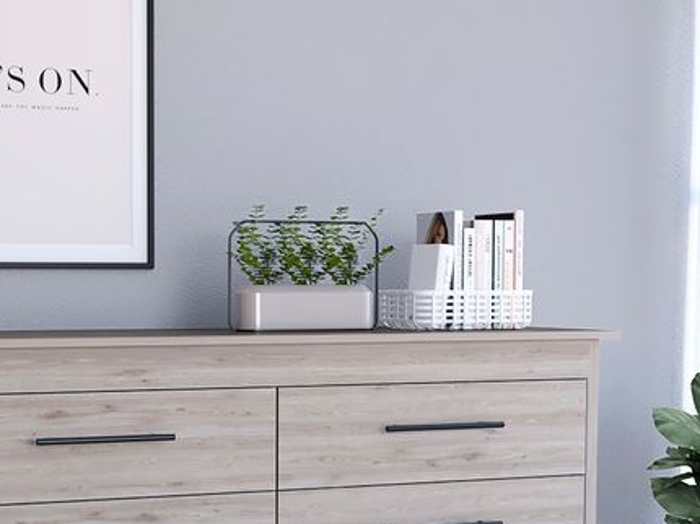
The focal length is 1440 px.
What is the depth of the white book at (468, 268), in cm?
321.1
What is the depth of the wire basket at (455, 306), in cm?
320.1
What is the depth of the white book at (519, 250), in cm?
325.0
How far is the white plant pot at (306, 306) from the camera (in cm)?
303.1
